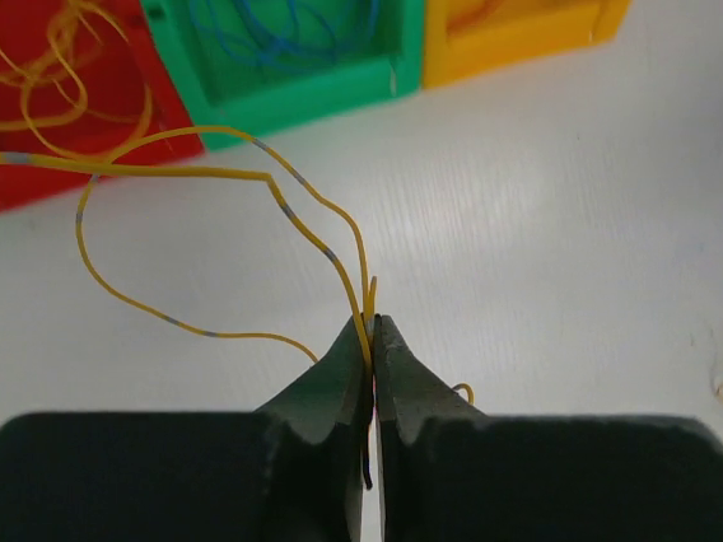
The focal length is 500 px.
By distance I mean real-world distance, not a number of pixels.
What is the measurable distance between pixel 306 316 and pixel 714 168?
0.301m

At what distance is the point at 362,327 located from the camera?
12.9 centimetres

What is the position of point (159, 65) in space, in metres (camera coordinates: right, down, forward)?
(-0.088, -0.090, 0.219)

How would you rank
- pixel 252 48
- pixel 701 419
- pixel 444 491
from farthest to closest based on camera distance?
pixel 701 419 → pixel 252 48 → pixel 444 491

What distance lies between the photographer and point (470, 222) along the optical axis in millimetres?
324

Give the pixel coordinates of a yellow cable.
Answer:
(157,171)

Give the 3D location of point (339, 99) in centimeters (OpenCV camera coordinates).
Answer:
(-1.2, -9.1, 26.5)

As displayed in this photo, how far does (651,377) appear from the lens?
36.1 centimetres

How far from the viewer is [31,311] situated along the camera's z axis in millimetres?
300

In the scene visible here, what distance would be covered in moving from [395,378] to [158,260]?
0.248 m

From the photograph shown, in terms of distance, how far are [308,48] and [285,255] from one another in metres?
0.122

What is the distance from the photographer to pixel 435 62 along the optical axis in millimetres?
260

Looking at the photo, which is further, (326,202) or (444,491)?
(326,202)

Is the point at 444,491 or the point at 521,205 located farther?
the point at 521,205

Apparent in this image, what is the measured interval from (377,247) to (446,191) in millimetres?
57

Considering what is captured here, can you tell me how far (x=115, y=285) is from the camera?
0.995 feet

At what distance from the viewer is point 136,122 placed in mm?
248

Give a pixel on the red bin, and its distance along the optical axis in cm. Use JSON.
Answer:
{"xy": [17, 190], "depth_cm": 25.2}

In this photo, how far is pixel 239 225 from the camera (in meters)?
0.306
